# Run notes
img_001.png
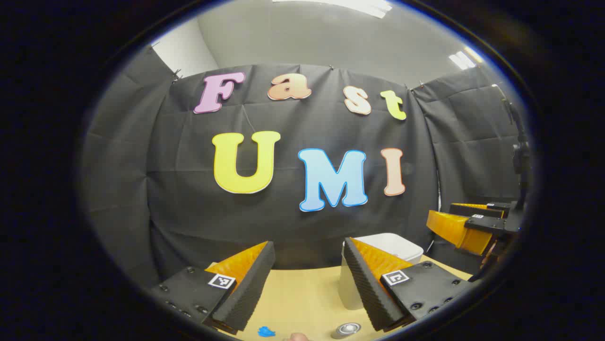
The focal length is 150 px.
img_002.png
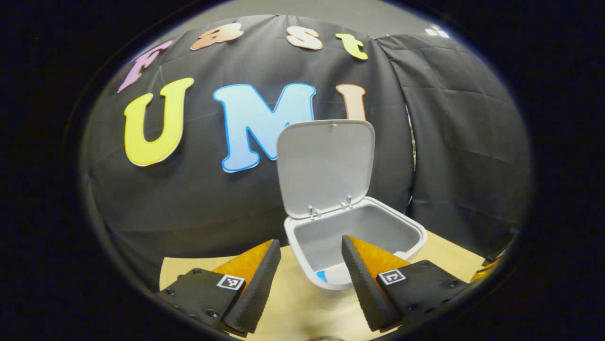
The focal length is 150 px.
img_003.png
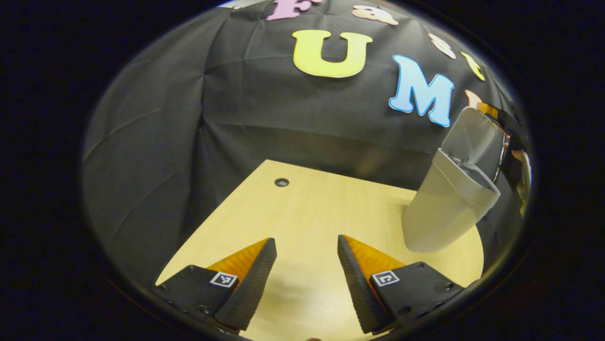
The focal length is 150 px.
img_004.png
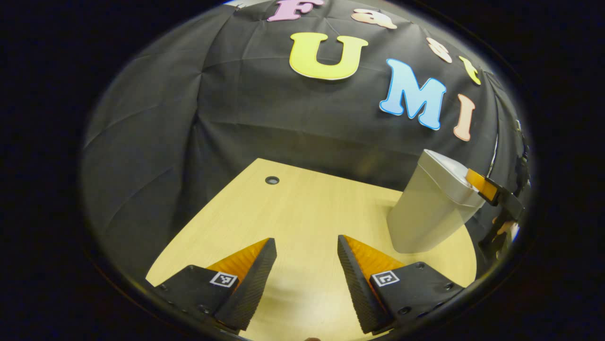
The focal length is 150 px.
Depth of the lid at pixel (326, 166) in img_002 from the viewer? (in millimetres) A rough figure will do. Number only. 291
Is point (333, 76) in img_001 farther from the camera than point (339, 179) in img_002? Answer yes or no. Yes
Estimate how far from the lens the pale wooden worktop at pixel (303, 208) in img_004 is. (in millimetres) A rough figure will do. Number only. 443
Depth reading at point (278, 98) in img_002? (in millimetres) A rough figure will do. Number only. 382
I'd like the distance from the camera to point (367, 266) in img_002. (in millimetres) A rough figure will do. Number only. 78
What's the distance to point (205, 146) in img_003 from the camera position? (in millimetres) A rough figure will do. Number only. 739
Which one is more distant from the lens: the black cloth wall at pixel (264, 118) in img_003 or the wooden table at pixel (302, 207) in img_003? black cloth wall
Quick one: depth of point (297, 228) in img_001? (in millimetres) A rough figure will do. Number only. 622
